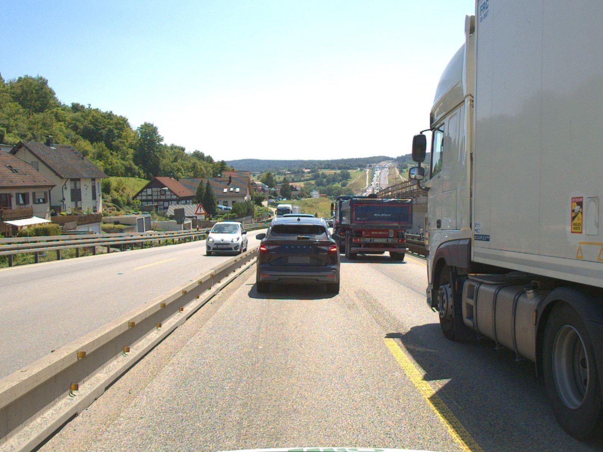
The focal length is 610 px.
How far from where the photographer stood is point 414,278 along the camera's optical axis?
16.9 m

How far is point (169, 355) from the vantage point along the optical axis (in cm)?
703

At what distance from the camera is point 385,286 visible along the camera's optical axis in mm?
14751

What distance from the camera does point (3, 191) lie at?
61.3m

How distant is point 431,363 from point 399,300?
546 centimetres

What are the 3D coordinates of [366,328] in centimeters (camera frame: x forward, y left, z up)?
(886, -95, -142)

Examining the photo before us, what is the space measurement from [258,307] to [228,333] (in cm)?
256

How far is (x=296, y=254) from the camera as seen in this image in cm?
1227

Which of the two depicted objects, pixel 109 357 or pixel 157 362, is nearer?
pixel 109 357

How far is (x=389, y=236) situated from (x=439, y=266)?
53.7ft

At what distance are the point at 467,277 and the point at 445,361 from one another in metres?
1.11

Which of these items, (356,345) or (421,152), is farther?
(421,152)

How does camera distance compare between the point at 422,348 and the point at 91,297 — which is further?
the point at 91,297

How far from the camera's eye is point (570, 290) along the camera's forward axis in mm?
5118

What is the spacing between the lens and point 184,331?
8529 mm

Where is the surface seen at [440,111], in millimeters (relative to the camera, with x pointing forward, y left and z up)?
(8869, -2027, 1593)

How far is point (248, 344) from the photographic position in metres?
7.55

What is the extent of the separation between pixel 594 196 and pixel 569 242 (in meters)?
0.50

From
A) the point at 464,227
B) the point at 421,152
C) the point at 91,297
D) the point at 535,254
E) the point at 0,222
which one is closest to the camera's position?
the point at 535,254

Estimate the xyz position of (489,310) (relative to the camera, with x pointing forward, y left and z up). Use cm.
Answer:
(647, -200, -86)

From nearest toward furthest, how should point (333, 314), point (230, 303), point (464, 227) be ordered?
point (464, 227)
point (333, 314)
point (230, 303)

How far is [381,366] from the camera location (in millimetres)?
6527

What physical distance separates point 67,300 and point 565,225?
387 inches
